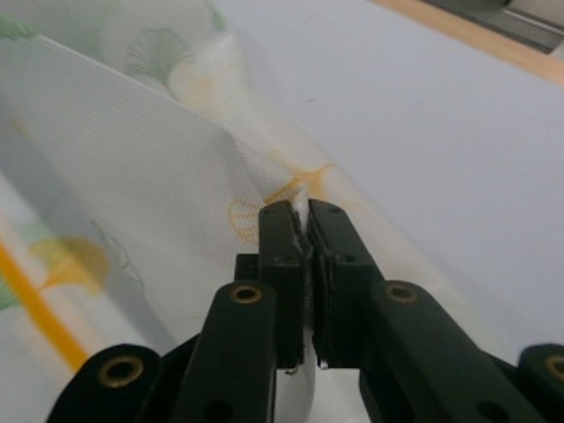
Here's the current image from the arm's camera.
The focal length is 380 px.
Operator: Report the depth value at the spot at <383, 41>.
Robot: 334 millimetres
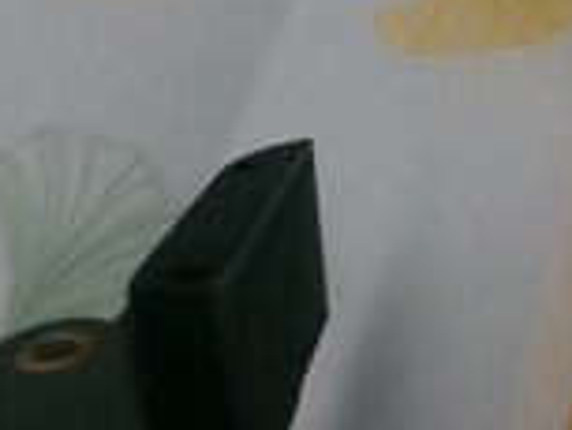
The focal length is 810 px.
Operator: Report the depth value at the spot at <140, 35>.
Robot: 161 millimetres
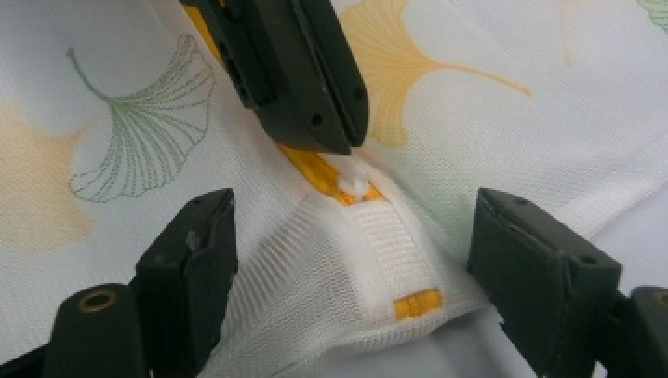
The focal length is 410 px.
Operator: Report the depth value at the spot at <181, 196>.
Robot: 109 millimetres
